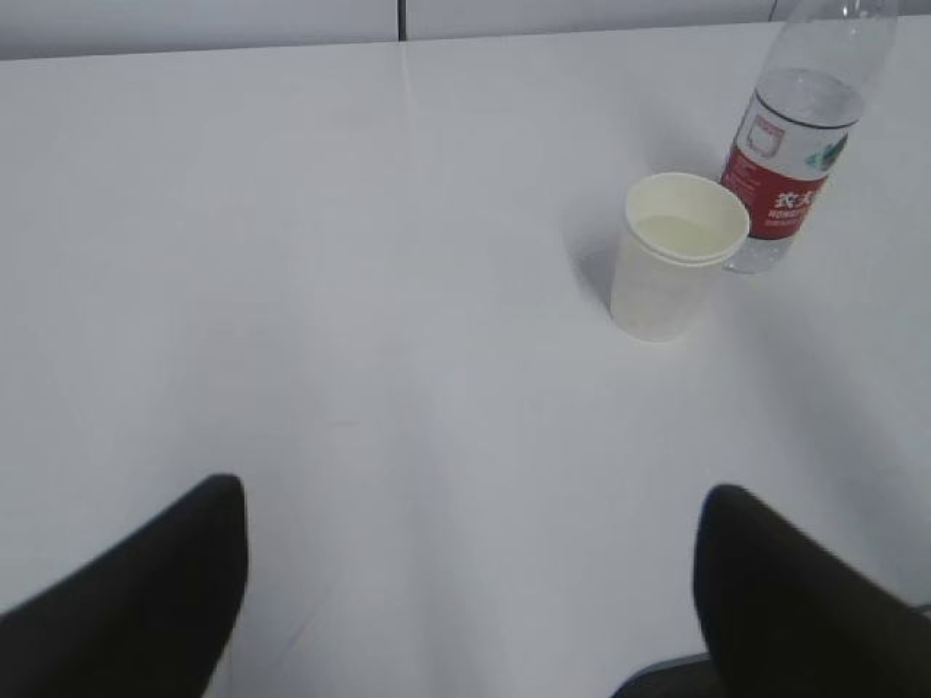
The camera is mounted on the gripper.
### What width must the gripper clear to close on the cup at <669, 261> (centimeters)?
5.9 centimeters

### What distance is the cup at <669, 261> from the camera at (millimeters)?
405 millimeters

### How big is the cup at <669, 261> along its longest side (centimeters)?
10.5 centimeters

